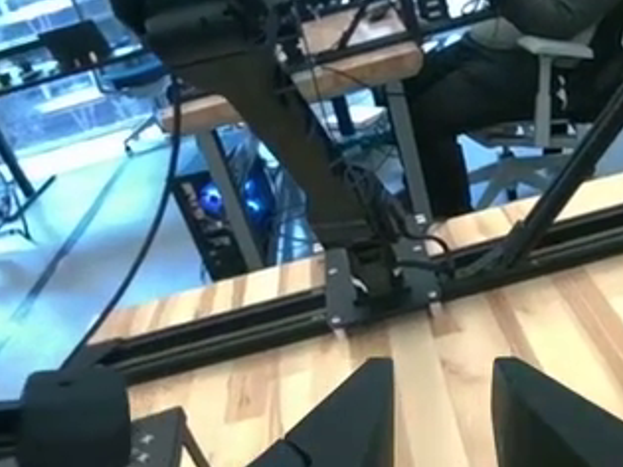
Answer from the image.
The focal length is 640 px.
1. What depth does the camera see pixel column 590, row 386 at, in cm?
51.4 centimeters.
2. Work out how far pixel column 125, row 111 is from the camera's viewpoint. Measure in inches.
185.5 inches.
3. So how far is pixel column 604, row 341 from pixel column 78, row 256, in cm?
340.9 centimeters.
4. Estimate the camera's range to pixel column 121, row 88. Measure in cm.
431.2 centimeters.
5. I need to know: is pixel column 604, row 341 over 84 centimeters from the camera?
Nope.
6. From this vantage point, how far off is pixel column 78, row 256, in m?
3.614 meters.
